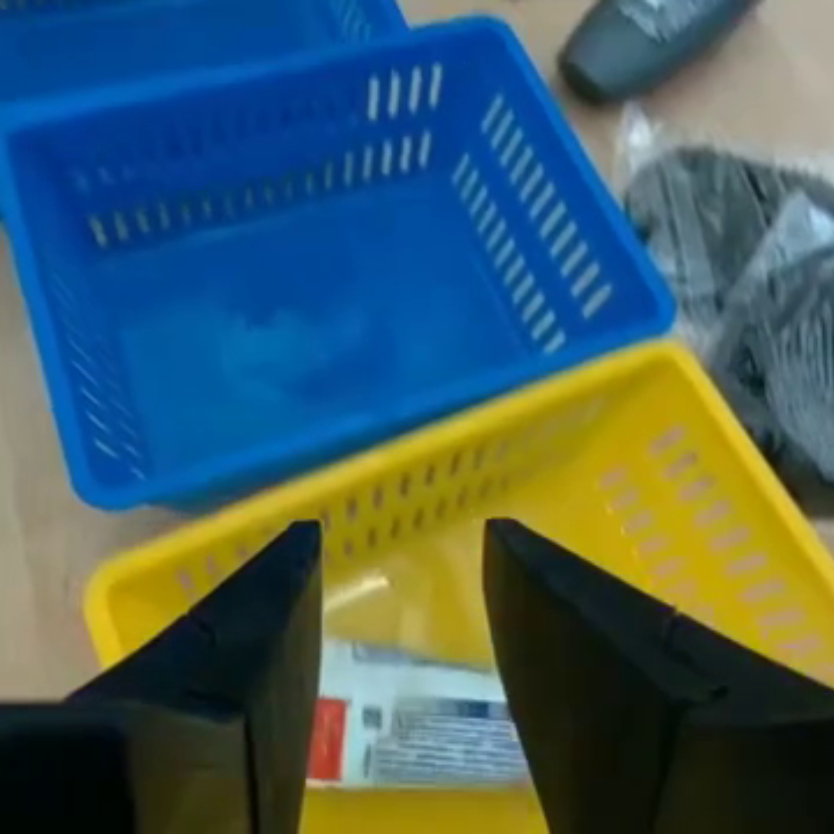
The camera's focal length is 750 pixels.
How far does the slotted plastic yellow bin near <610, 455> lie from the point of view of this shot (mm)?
I'd say 209 millimeters.
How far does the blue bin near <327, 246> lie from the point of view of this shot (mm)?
I'd say 253 millimeters.
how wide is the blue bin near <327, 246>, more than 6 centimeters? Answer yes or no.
yes
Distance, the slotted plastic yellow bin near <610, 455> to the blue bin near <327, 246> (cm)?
About 11.3 centimeters.
